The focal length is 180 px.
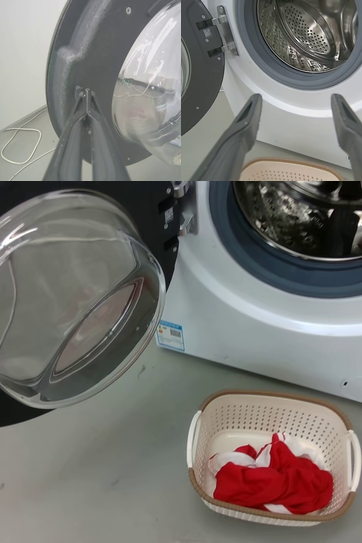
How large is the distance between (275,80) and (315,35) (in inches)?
14.93

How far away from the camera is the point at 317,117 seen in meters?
0.502

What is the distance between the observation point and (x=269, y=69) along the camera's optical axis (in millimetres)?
529

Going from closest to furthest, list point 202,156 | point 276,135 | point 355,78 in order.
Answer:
1. point 355,78
2. point 276,135
3. point 202,156

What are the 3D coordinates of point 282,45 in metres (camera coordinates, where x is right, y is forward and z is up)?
(0.049, 0.801, 0.204)

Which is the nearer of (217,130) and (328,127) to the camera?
(328,127)

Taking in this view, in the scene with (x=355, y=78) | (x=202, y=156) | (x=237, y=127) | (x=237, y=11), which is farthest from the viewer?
(x=202, y=156)

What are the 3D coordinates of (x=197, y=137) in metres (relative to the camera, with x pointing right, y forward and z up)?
(-0.365, 0.915, -0.234)

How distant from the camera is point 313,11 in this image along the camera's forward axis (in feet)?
2.411

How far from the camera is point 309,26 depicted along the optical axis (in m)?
0.778

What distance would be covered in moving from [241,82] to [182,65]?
7.20 inches

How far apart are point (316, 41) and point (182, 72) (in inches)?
22.32

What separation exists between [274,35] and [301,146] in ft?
1.599

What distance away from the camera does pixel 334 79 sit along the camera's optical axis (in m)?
0.426

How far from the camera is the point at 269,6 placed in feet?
2.514

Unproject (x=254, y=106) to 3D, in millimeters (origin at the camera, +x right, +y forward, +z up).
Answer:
(-10, 103, -9)

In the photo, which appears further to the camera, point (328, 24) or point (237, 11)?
point (328, 24)

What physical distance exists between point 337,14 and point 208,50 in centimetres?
52.2

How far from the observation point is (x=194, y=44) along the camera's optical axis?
1.518 ft

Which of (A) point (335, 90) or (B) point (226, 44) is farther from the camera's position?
(B) point (226, 44)

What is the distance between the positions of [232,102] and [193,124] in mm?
171

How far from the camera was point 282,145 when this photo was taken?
682mm

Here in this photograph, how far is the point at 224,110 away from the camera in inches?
42.00
